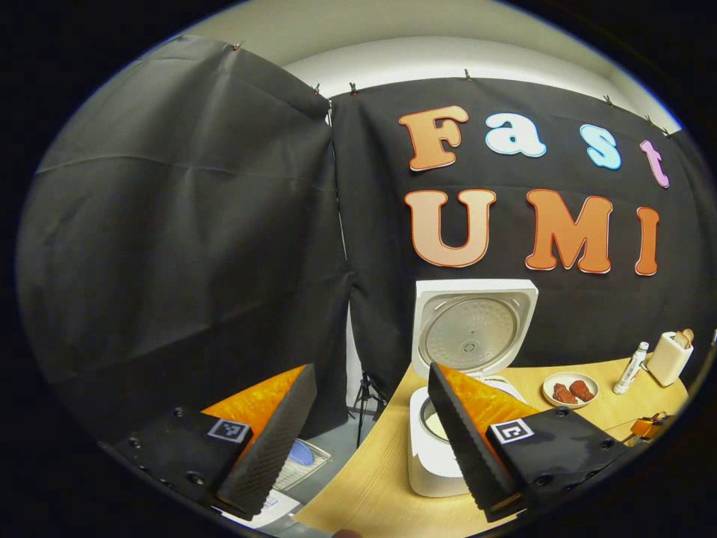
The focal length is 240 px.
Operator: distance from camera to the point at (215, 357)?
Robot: around 46.1 cm
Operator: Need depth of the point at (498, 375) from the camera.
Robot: around 62.9 cm
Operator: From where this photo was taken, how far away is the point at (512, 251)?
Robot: around 72.0 cm
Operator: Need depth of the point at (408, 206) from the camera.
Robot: around 91.4 cm
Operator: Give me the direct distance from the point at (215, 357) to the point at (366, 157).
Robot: around 101.3 cm
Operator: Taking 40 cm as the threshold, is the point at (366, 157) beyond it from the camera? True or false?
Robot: true
